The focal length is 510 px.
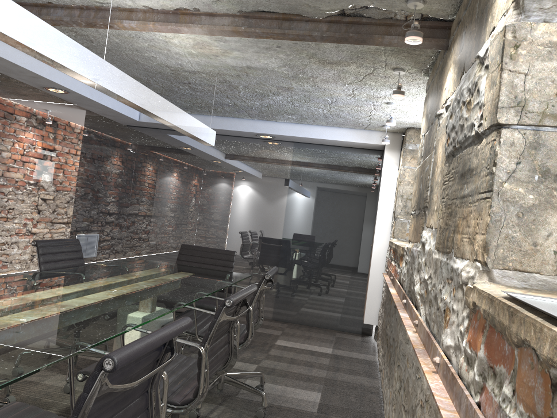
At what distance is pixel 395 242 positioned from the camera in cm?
410

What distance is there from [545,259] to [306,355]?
3.44 meters

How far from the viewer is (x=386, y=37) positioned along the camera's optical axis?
7.96 feet

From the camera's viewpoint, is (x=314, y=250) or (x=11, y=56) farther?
(x=314, y=250)

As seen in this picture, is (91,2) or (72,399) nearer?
(72,399)

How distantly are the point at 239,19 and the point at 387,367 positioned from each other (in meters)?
2.37

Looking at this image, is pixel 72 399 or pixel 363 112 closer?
pixel 72 399

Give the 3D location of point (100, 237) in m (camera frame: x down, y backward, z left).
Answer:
(0.35, -6.10, 2.13)

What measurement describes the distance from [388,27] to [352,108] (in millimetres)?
1901

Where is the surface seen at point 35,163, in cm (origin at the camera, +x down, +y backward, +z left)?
(-49, -537, 257)

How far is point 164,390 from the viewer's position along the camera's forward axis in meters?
1.56

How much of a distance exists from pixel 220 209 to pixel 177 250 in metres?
0.71

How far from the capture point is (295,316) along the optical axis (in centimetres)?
566

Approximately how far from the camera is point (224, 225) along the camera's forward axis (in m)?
5.85

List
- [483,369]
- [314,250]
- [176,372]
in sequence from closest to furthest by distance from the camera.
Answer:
[483,369], [176,372], [314,250]

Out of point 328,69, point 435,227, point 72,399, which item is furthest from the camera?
point 328,69

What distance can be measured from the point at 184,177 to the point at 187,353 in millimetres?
2495

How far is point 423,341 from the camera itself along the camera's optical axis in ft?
5.78

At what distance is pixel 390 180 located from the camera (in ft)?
16.9

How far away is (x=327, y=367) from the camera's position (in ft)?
13.5

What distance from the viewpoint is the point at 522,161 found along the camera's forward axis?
1.19m

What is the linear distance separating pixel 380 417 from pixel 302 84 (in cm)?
233

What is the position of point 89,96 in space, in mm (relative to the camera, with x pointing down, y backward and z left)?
(-1018, -4606, 1717)
